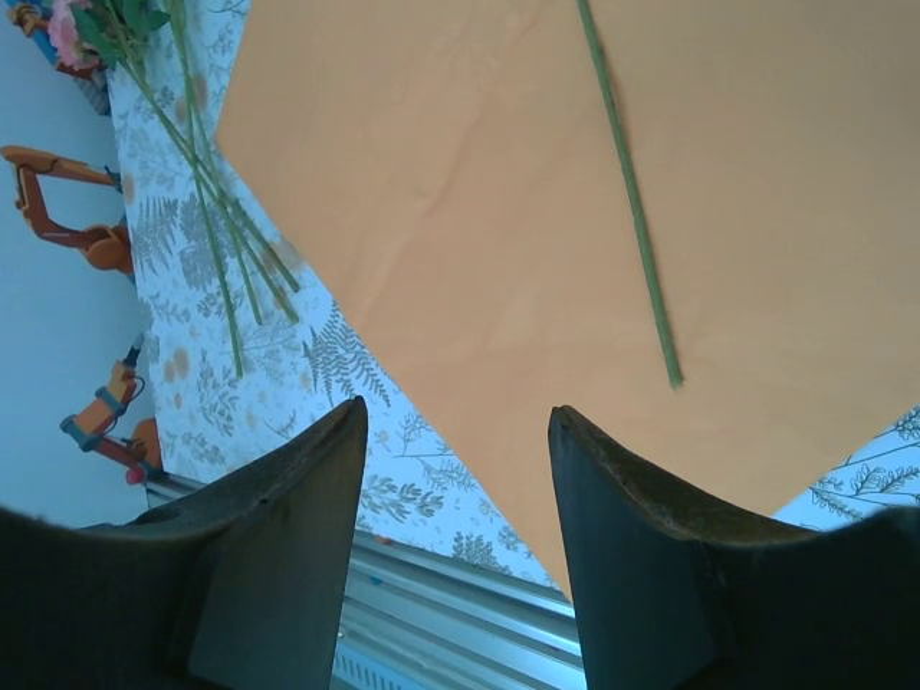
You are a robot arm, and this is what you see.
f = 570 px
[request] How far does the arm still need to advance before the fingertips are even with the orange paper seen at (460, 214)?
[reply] 227 millimeters
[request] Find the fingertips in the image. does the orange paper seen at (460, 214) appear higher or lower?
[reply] higher
